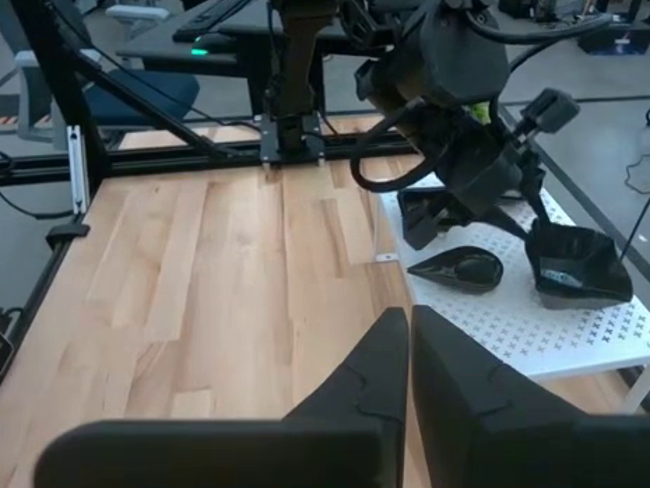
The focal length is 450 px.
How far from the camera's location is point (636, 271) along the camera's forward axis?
6.017ft

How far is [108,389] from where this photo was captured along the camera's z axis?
0.540 m

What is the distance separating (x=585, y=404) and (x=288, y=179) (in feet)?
1.973

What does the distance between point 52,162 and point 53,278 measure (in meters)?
0.316

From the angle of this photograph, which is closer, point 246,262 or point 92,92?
point 246,262

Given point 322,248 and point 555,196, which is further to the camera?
point 555,196

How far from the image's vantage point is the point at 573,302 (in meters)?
0.392

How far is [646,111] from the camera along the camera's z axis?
297.1cm

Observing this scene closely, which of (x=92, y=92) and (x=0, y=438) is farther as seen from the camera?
(x=92, y=92)

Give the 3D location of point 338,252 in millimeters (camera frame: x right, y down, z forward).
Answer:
(23, 13, 697)

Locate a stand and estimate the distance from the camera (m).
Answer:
(552,329), 0.396 m

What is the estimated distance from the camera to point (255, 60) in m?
1.194

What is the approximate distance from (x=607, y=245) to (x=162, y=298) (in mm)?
552

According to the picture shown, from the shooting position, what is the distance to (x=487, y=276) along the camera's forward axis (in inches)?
16.99

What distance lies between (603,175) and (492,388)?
2.821 m

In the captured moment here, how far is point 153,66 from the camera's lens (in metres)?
1.243

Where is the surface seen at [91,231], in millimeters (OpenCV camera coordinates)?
(-374, -20, 764)

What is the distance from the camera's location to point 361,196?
80.8cm
